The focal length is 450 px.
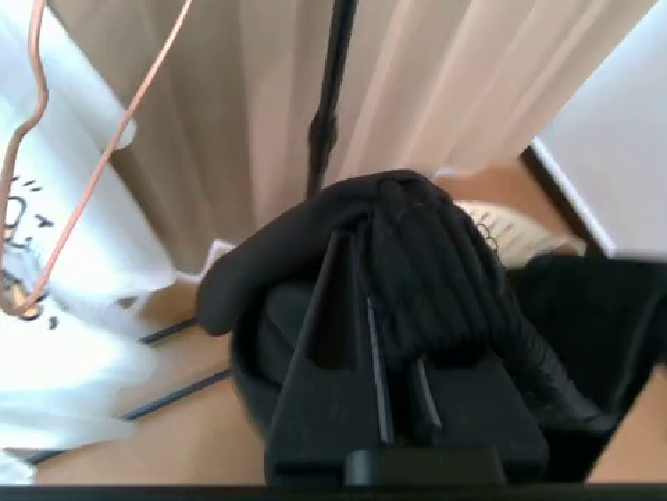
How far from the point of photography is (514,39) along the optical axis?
3.018 ft

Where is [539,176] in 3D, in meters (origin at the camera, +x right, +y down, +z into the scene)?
(0.714, -0.257, 1.531)

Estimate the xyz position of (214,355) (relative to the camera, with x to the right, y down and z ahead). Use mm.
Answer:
(-305, 272, 1183)

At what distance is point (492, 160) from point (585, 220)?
35.8cm

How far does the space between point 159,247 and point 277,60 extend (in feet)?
1.289

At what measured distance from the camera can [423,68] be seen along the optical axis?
2.823 ft

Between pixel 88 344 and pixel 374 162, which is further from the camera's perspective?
pixel 374 162

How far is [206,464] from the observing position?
1094 millimetres

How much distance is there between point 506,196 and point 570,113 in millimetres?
327

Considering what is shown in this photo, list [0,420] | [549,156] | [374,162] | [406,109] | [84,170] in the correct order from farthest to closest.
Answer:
[549,156] > [374,162] > [406,109] > [84,170] > [0,420]

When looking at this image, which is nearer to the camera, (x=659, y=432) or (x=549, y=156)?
(x=659, y=432)

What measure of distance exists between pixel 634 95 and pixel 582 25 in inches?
10.90

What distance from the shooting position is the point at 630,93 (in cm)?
114.8

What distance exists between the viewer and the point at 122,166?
66.9cm

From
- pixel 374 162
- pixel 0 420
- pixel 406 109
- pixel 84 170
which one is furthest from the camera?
pixel 374 162

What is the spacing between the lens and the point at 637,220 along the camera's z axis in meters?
1.238

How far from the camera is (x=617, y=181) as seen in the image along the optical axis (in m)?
1.259

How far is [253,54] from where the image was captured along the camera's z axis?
65.9cm

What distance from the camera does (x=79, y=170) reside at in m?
0.552

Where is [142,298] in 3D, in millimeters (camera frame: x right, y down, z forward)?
(-511, 129, 1230)

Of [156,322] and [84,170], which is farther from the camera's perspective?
[156,322]

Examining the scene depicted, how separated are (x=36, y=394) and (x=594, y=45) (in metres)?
1.336
